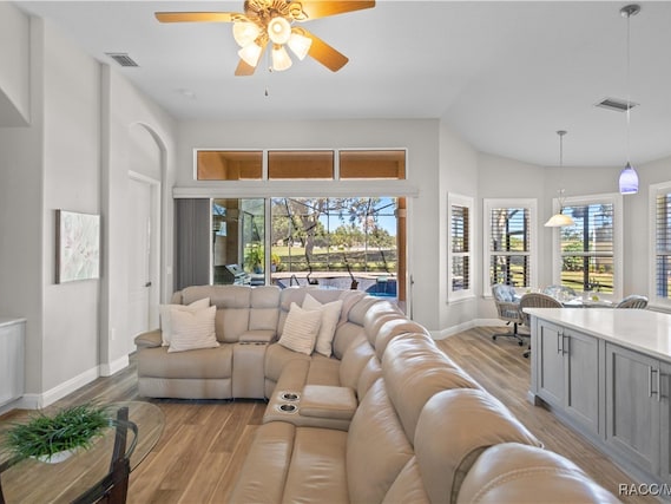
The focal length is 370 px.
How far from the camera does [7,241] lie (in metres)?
3.13

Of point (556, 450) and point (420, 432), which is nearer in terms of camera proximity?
point (420, 432)

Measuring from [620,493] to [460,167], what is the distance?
15.8 feet

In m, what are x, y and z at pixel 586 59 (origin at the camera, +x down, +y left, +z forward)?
(-1.77, -2.31, 3.45)

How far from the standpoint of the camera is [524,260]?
21.3 feet

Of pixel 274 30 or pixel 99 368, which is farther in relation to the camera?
pixel 99 368

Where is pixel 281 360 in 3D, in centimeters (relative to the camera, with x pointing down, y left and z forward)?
(95, 48, 324)

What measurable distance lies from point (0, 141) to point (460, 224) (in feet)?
19.0

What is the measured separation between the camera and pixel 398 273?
595 centimetres

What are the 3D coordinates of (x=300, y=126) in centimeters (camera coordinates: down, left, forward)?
(-188, 54, 555)

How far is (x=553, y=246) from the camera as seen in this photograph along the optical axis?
6497 millimetres

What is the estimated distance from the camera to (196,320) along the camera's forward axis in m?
3.47

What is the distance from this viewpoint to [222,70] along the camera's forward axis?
398 centimetres

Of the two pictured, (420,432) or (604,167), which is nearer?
(420,432)

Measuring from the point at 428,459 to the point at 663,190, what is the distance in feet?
21.2

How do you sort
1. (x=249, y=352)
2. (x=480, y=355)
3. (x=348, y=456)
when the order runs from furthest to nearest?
(x=480, y=355) → (x=249, y=352) → (x=348, y=456)

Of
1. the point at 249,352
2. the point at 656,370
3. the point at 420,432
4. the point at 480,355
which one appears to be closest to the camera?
the point at 420,432

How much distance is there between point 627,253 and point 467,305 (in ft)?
8.45

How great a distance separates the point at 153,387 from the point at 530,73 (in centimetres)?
479

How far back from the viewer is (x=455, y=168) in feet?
19.5

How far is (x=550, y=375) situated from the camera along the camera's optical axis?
3.07m

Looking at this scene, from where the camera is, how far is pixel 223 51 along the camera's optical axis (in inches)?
141

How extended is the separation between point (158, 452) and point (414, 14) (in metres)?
3.81
